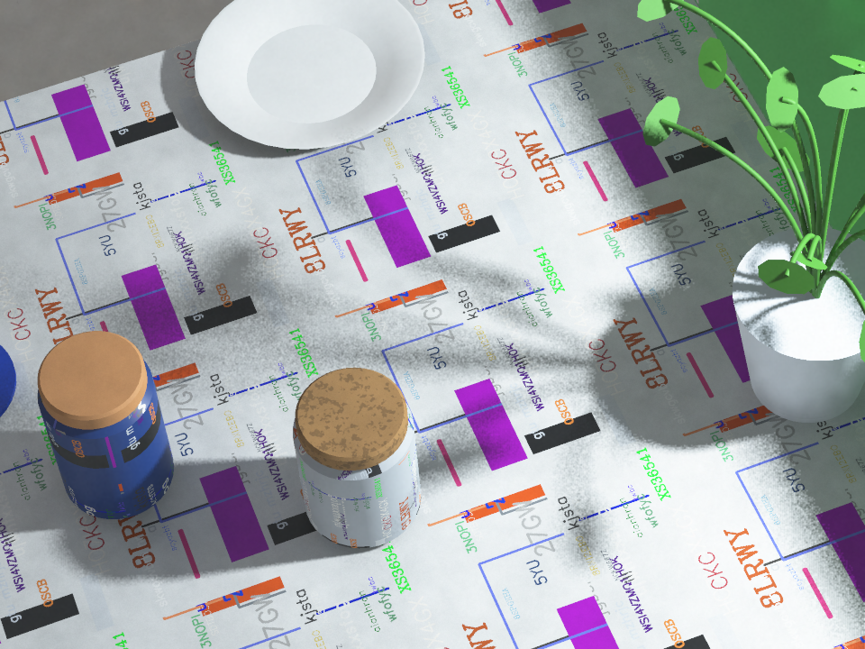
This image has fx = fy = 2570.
Depth-wise, which is further back, the plate or the jar located at [357, 458]?
the plate

